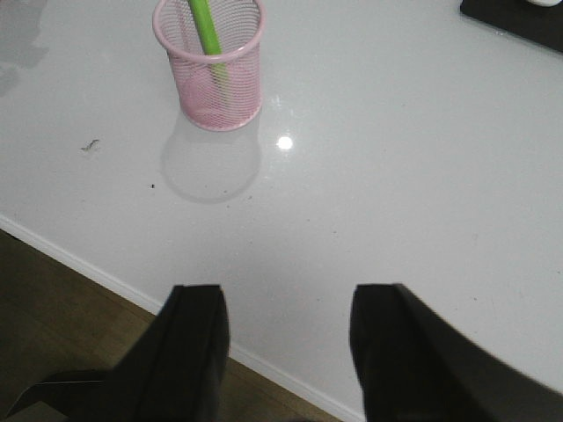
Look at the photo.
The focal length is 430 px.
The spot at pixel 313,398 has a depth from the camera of 0.320 meters.
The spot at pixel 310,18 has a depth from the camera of 0.486 meters.
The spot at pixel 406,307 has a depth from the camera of 0.099 meters.
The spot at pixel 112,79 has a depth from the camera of 0.443 meters.
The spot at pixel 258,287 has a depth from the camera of 0.353 meters.
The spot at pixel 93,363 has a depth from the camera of 1.047 meters.
